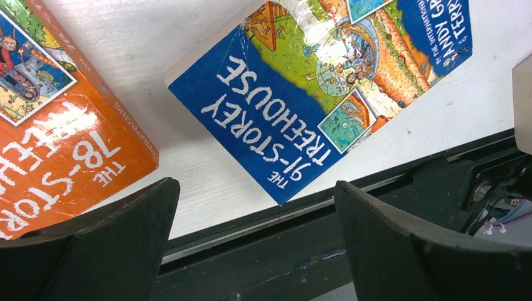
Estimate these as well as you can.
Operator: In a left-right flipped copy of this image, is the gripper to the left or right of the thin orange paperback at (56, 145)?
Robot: left
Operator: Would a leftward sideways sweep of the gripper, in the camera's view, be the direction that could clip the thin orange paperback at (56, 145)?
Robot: yes
